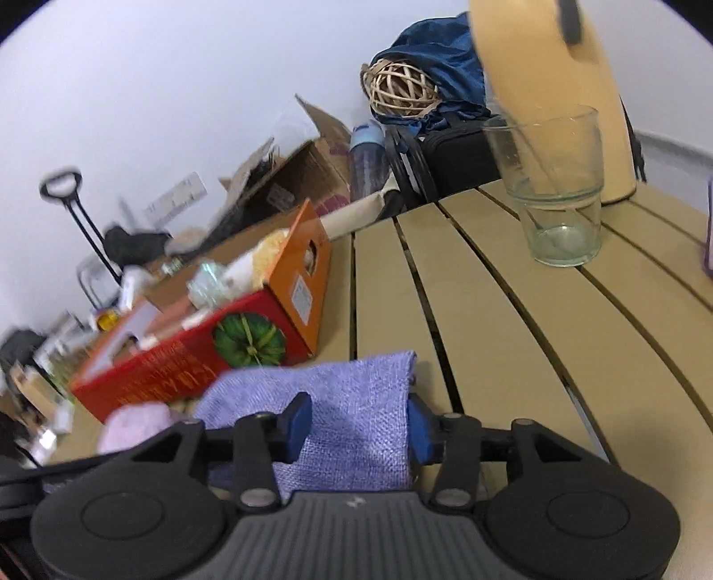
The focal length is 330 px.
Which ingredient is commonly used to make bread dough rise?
Yeast.
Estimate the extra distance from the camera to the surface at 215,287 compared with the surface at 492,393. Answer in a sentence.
The distance from the camera to the surface at 215,287 exceeds that to the surface at 492,393 by 23.7 cm.
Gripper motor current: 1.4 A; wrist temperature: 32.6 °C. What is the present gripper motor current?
The gripper motor current is 1.4 A.
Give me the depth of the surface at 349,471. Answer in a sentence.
The range from the camera to the surface at 349,471 is 12.5 cm.
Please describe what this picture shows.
The picture shows a robotic gripper in front of a purple cloth on a tan slatted table, with a drinking glass, a red and orange cardboard box of assorted items, and other clutter nearby.
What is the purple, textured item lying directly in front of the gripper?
It is a piece of cloth.
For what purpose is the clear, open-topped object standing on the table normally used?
It is normally used for holding beverages to drink.
